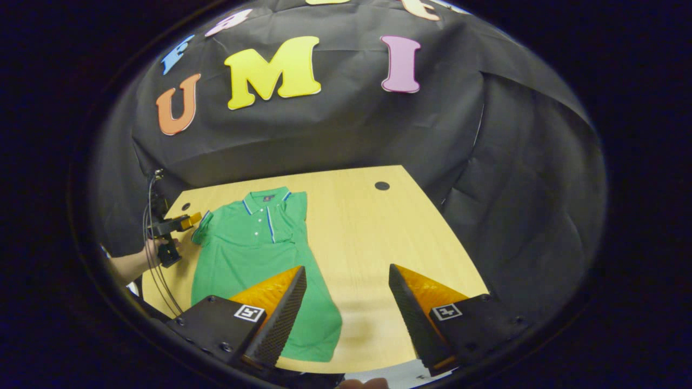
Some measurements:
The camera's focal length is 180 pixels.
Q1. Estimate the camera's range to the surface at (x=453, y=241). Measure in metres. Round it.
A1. 0.37 metres

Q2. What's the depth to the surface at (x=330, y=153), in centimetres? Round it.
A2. 67 centimetres

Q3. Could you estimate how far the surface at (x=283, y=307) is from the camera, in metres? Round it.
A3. 0.08 metres

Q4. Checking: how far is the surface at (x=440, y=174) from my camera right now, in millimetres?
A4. 772 millimetres

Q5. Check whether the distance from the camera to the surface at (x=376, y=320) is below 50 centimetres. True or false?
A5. true

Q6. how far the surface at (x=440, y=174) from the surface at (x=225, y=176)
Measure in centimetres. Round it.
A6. 103 centimetres

